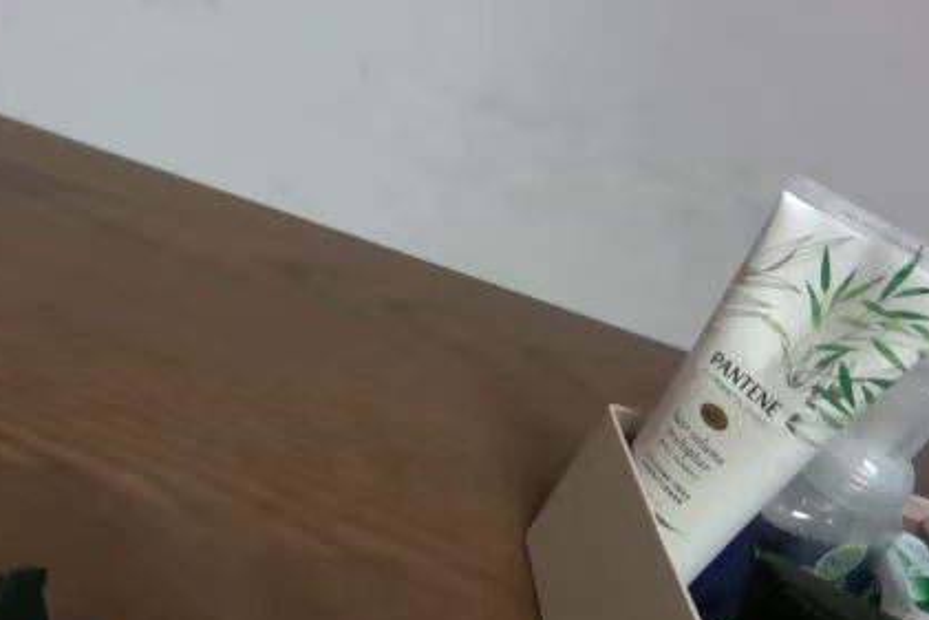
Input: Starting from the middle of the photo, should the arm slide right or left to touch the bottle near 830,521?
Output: right
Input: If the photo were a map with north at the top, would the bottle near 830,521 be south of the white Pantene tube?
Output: yes
